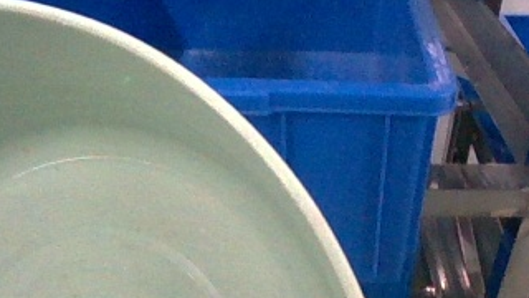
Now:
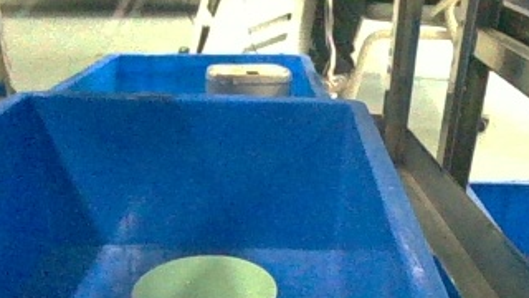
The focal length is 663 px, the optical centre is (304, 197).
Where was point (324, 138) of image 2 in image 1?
out of view
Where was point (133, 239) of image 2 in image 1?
[208, 44]
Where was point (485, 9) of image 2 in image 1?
out of view
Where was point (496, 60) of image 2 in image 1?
out of view
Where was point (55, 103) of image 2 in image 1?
out of view
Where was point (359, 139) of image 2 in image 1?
out of view
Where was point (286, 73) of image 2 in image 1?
out of view
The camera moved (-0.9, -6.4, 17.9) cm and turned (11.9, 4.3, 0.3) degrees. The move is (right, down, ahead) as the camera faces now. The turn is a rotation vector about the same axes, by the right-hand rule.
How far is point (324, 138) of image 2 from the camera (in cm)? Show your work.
In image 1: out of view, so can't triangulate
Depth by eye ≈ 67.8 cm
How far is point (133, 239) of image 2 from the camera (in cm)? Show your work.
In image 1: (208, 44)
Lens distortion: small
With the camera's turn undone = (208, 44) rotated by (-11.9, -4.3, -0.3) degrees = (159, 184)
Disparity in y = 184 - 239 = -55 px
Pixels from centre = 184 - 197 = -13 px
Depth = (focal length · move down - pixels from centre · move ahead) / disparity = (663 · (-6.4) - (-13) · 17.9) / (-55) = (-4243.2 - (-232.7)) / (-55) = -4010.5 / (-55) = 72.9 cm
